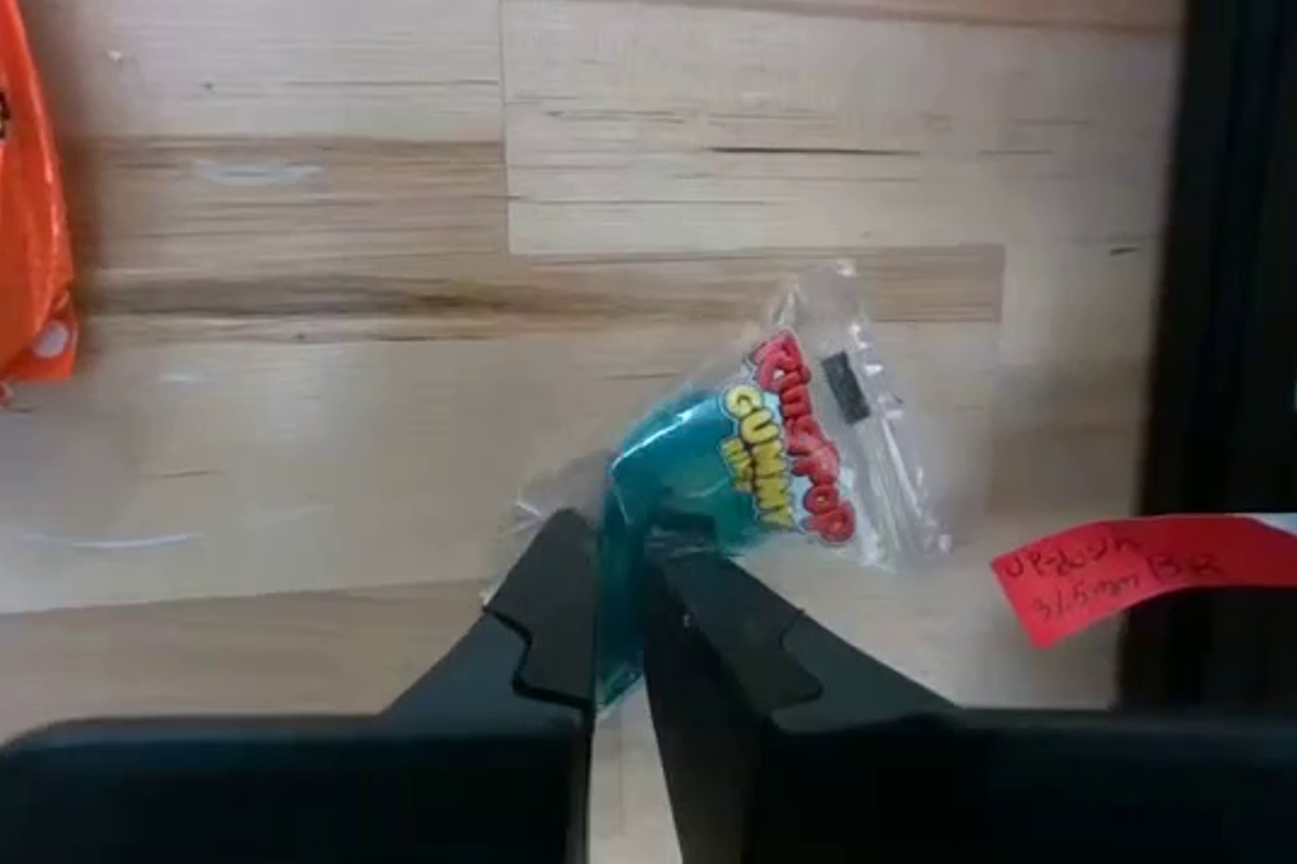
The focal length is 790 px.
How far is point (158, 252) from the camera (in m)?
0.080
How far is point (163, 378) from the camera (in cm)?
8.1
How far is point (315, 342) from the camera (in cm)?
8.4
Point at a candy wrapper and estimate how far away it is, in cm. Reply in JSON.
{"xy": [768, 456], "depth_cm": 9.5}
